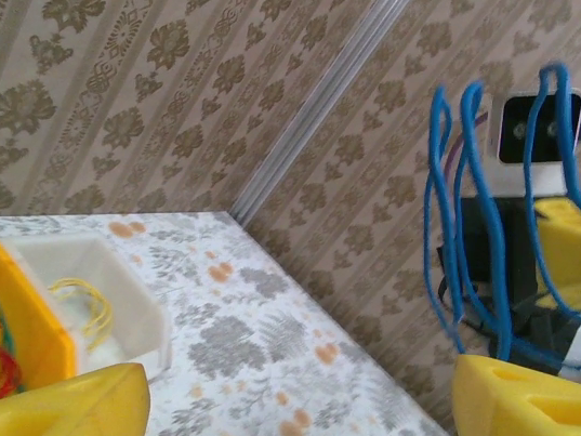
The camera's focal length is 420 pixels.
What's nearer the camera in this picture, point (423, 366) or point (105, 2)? Point (105, 2) is closer to the camera.
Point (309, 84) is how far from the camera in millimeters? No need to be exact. Close to 887 mm.
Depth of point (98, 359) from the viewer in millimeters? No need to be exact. 457 mm, roughly.
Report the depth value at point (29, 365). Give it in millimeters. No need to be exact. 375 mm from the camera.
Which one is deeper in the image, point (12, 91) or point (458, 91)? I think point (458, 91).
